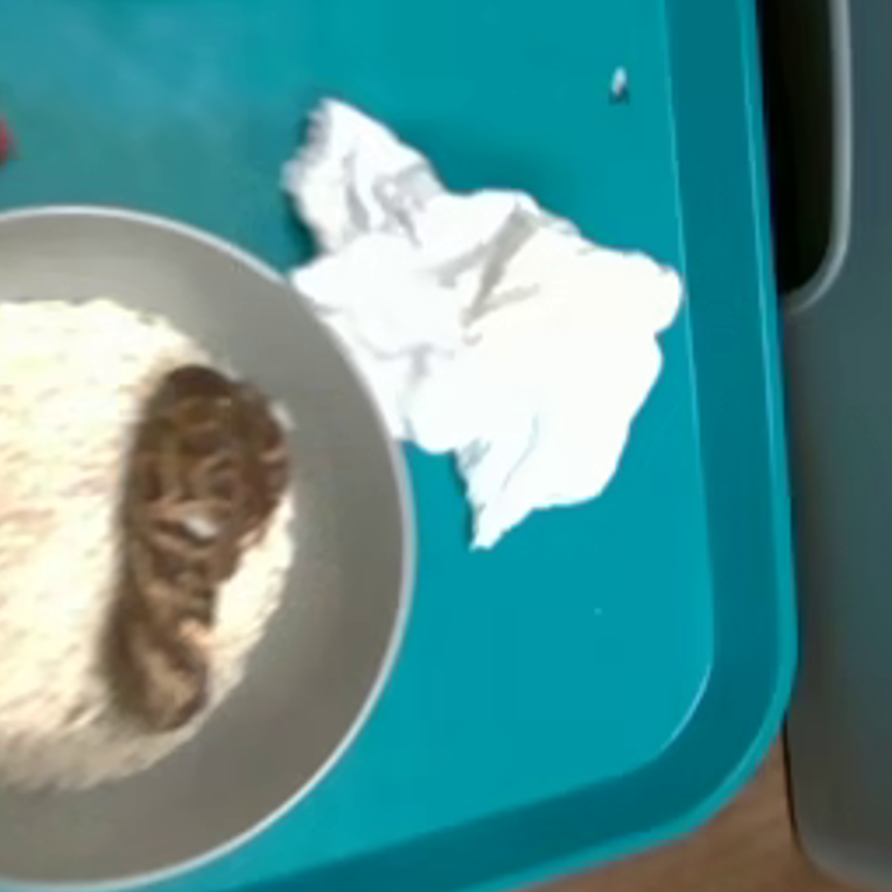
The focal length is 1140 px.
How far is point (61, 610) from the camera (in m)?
0.226
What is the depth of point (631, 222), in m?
0.283
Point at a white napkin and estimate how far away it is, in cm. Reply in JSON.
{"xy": [501, 320], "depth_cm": 23.1}
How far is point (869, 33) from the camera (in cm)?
25.3
